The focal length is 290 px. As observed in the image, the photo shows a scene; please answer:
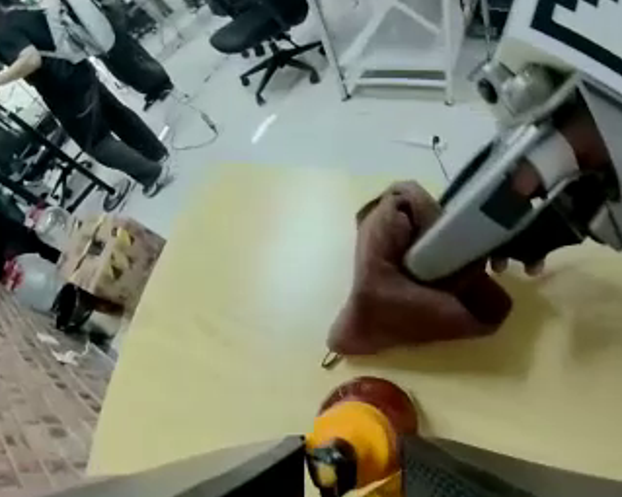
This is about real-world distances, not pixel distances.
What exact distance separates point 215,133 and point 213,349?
6.203 feet

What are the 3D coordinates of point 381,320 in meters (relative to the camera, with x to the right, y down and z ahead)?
(0.045, 0.046, 0.180)

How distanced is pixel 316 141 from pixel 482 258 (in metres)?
1.48

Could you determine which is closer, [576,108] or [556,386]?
[576,108]

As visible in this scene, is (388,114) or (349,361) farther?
(388,114)

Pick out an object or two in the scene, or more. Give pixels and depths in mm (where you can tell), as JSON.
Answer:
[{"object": "yellow table", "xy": [227, 256], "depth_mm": 354}, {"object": "orange cap", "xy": [357, 441]}, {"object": "cloth", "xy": [398, 301], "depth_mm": 168}]

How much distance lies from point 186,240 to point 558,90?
0.41 m

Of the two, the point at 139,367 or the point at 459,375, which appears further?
the point at 139,367

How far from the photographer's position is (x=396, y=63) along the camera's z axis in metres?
1.38

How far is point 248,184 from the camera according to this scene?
39.7 cm

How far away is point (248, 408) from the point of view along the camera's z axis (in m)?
0.26

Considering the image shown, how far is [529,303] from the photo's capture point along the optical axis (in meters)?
0.21

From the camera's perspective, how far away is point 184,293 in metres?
0.35

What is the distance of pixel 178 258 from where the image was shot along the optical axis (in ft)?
1.27

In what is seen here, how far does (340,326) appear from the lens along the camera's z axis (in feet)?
0.68

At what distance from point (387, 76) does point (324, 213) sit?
57.06 inches

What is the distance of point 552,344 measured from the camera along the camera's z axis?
185 mm

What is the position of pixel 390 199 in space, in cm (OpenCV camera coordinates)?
(4.6, -3.0, 17.0)
